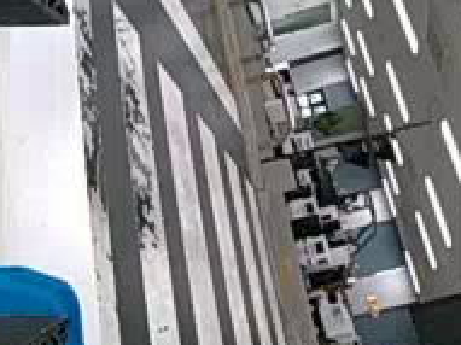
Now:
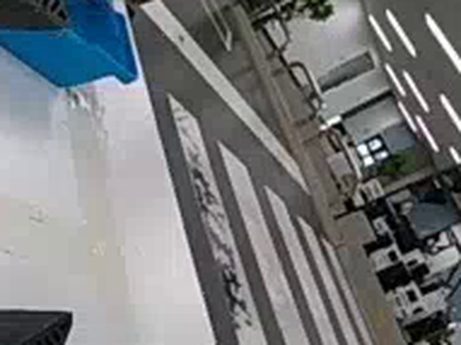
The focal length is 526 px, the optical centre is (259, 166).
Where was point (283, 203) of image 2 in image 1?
[213, 137]
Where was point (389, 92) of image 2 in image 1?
[340, 49]
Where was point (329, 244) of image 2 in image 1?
[250, 186]
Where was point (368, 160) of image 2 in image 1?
[305, 112]
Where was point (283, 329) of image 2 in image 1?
[188, 257]
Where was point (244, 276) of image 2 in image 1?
[159, 200]
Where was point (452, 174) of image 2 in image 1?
[380, 141]
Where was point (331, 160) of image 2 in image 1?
[270, 105]
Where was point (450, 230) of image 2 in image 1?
[368, 193]
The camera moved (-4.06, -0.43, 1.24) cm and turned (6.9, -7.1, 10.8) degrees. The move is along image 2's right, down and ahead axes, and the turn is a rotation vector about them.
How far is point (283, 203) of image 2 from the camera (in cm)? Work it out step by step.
Match in image 1: (213, 137)
Lens distortion: small
With the camera's turn undone = (213, 137) rotated by (-6.9, 7.1, -10.8) degrees = (279, 203)
Parallax in x = 279 - 283 = -4 px, too small to triangulate
Depth by eye: about 530.6 cm
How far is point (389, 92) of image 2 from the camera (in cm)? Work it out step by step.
Match in image 1: (340, 49)
Lens distortion: small
With the camera's turn undone = (340, 49) rotated by (-6.9, 7.1, -10.8) degrees = (388, 93)
Parallax in x = 388 - 389 = -1 px, too small to triangulate
Depth by eye: about 784.8 cm
